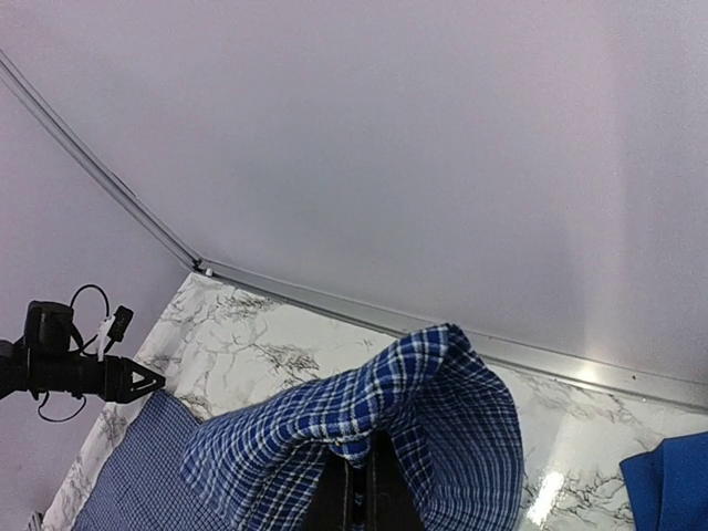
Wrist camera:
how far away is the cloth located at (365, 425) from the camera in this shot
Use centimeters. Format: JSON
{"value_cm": 8.3}

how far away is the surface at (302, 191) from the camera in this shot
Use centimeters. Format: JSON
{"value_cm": 32.5}

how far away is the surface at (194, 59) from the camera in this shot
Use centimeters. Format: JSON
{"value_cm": 24.3}

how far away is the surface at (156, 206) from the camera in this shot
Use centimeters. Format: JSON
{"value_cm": 64.5}

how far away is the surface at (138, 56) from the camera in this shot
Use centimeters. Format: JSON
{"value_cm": 27.1}

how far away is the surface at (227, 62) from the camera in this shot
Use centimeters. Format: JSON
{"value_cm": 23.1}

